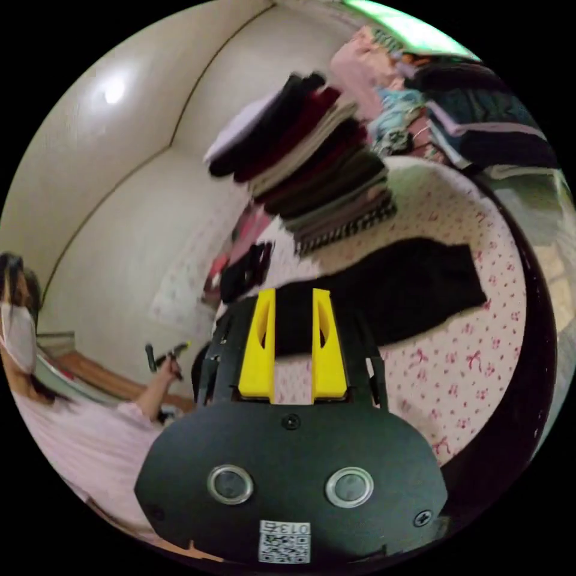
1. Estimate the distance from the camera to the point at (x=209, y=263). Answer in a sentence.
Its depth is about 2.23 m.
2. Compute the depth of the point at (x=299, y=408) in camera coordinates. Answer in a sentence.
I'd estimate 0.05 m.
3. Which of these two is further from the camera: the point at (x=224, y=207), the point at (x=285, y=374)? Tell me briefly.
Looks like the point at (x=224, y=207).
